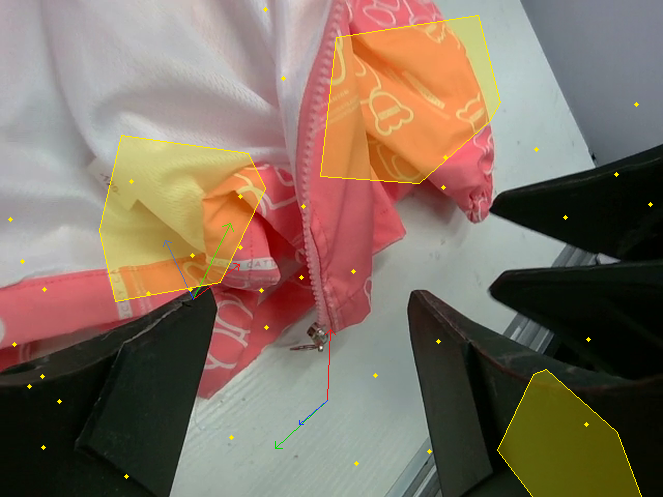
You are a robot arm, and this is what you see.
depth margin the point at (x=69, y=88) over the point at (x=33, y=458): 0.093m
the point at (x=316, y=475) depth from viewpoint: 0.247m
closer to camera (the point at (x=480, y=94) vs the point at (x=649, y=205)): the point at (x=649, y=205)
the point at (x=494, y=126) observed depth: 0.417m
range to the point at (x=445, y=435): 0.104m
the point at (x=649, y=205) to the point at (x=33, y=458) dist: 0.227m
